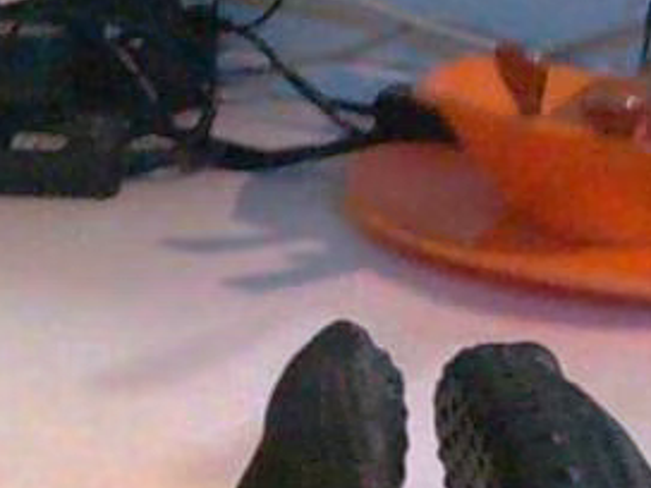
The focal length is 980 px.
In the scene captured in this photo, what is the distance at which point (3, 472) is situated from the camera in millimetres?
247

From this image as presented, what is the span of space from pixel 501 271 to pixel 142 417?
0.163 meters

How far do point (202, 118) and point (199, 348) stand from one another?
24.1 centimetres

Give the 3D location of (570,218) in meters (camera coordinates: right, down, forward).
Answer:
(0.103, -0.010, 0.402)

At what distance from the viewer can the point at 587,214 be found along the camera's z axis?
396mm

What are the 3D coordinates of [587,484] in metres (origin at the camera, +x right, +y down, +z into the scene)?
(0.019, 0.018, 0.069)

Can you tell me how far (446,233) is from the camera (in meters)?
0.414

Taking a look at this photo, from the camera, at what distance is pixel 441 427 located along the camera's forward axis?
97mm

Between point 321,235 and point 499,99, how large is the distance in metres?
0.122

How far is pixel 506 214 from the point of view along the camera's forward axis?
1.437 ft

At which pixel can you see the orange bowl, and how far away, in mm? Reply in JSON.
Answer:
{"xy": [628, 149], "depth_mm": 355}

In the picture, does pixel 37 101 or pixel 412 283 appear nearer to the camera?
pixel 412 283

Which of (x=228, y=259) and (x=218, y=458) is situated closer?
(x=218, y=458)

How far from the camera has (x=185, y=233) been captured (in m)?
0.420

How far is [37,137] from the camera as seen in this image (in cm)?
47.1

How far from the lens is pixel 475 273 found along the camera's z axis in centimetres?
38.3

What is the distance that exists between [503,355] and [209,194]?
1.278ft

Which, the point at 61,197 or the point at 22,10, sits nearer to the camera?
the point at 61,197
